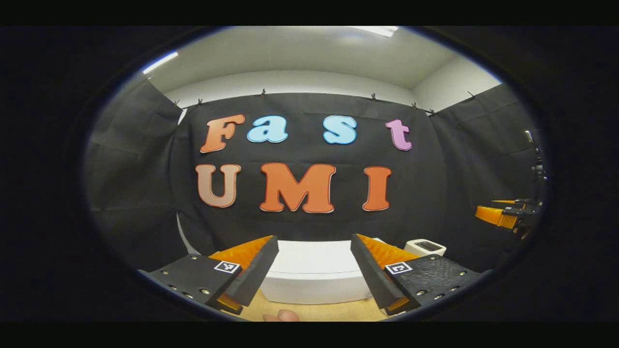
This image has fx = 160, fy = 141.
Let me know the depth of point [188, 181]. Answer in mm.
832 mm
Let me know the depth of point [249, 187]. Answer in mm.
774 mm
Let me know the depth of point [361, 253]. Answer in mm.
104 mm
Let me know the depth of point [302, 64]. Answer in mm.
1187 mm
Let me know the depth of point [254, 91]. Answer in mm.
1155 mm
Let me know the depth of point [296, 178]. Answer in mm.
780 mm
